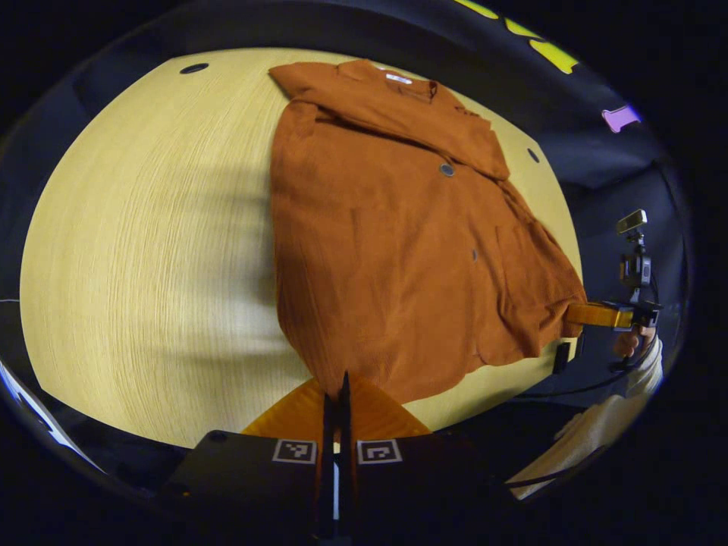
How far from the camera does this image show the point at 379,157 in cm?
22.5

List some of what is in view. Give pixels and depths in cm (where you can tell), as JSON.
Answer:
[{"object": "desk", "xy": [161, 250]}, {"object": "garment", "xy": [389, 250], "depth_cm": 20.7}]

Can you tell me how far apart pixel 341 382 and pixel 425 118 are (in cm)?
34.5

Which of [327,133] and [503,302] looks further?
[503,302]

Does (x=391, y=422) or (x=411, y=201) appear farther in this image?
(x=411, y=201)

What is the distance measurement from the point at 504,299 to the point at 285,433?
29.9 cm

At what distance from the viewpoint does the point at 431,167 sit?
254 millimetres

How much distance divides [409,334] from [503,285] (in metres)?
0.16

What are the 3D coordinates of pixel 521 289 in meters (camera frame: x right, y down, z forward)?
(0.231, 0.025, 0.301)

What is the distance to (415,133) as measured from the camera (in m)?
0.24

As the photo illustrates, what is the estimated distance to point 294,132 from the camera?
187mm

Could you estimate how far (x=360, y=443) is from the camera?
0.192ft

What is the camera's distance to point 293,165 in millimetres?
180

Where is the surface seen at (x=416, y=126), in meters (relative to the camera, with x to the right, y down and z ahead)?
(0.071, -0.208, 0.247)

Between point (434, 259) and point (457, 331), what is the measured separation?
0.09m

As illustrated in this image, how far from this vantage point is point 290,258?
16.6 cm

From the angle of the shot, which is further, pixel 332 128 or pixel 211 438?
pixel 332 128

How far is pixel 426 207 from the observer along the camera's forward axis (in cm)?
23.7
